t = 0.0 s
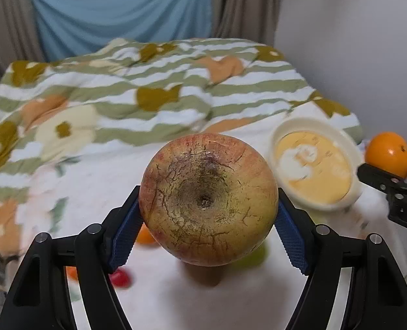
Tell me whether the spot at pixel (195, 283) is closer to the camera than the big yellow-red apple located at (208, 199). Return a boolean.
False
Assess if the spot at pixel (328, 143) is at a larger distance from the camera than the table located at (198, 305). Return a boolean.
True
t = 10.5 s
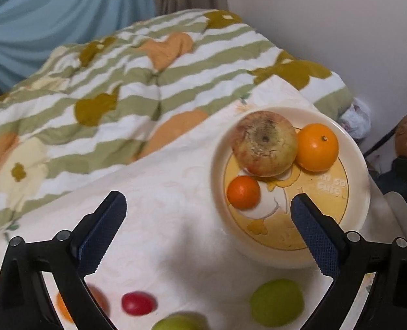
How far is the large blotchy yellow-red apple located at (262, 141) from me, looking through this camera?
7.3 inches.
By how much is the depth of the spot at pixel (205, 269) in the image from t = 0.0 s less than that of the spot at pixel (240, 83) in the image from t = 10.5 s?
10.0 inches.
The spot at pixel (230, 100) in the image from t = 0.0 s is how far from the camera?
29.0 inches.
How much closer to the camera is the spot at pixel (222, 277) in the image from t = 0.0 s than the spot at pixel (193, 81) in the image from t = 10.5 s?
14.4 inches.
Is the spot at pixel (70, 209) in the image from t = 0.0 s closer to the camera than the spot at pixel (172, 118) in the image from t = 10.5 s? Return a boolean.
True
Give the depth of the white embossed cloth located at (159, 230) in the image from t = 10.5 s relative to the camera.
8.6 inches.
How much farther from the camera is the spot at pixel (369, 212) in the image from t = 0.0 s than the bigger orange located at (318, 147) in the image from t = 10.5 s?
2.7 inches.
